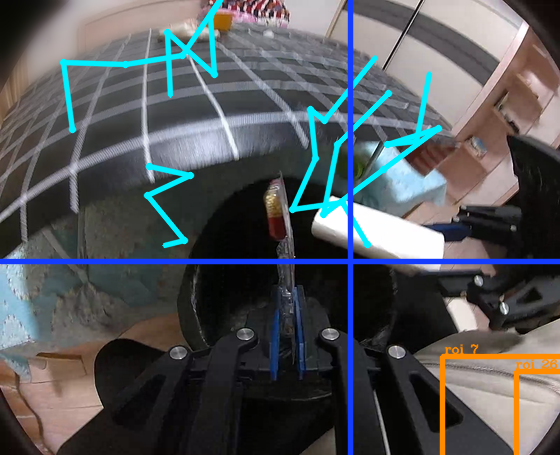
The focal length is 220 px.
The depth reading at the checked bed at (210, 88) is 4.6 inches.
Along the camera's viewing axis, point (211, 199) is 14.8 inches out.
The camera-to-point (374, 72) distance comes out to 11.3 inches.
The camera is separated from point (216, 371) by 2.3 inches.
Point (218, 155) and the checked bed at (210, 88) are 2.7 inches apart.
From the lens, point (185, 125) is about 3.8 inches away.
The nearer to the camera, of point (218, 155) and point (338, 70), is point (218, 155).
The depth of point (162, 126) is 3.6 inches.
